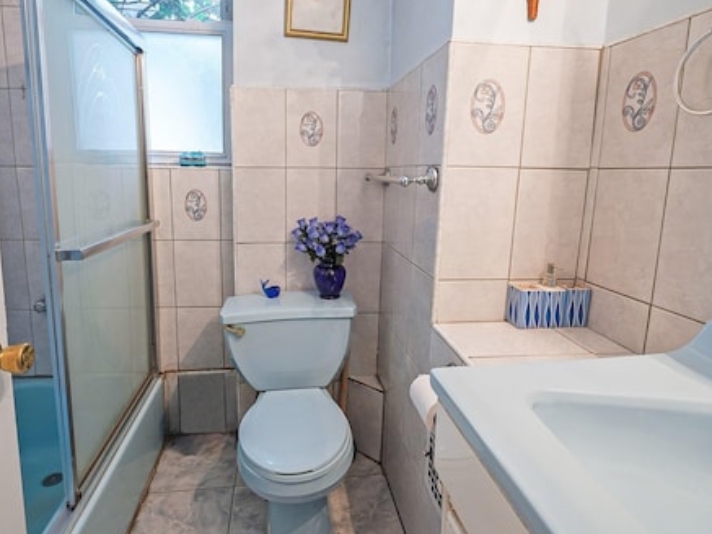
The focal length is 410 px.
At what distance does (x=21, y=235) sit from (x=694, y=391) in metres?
1.91

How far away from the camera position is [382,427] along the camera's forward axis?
1.70m

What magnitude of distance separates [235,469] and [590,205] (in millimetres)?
1555

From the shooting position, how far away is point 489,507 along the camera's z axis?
1.74 ft

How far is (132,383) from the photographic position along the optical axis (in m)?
1.52

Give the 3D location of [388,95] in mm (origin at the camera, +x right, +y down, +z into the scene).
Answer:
(118, -657, 1518)

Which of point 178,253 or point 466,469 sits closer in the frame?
point 466,469

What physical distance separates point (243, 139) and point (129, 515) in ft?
4.40

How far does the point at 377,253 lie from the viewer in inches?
65.5

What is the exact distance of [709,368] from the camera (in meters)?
0.73

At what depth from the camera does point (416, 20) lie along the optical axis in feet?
3.97

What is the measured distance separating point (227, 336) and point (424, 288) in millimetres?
704

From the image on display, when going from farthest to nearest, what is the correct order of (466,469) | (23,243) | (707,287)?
(23,243) > (707,287) > (466,469)

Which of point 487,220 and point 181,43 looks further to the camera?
point 181,43

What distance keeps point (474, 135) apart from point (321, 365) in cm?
93

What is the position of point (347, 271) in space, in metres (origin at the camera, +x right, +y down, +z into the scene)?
(-0.04, 0.01, 1.67)

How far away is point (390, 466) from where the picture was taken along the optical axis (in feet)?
5.25

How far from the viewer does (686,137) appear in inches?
32.2

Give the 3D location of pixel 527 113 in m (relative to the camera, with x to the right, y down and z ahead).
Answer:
(0.41, -0.38, 1.01)

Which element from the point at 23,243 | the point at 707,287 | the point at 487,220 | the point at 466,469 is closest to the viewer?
the point at 466,469

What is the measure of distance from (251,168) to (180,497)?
1.24 m

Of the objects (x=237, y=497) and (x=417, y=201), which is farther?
(x=237, y=497)

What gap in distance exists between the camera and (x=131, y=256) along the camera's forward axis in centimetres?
148
